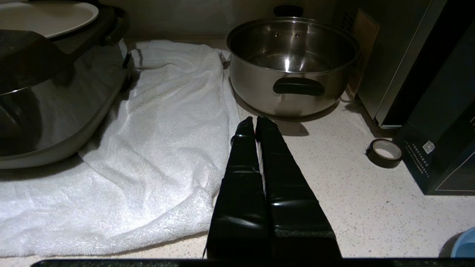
Determine whether the steel pan at x=293, y=62 is narrower than 40 cm. Answer yes or no. Answer: yes
Can you tell how far the steel pan at x=293, y=62 is from the camera? I need it in centimetres. A rough figure will do. Answer: 55 cm.
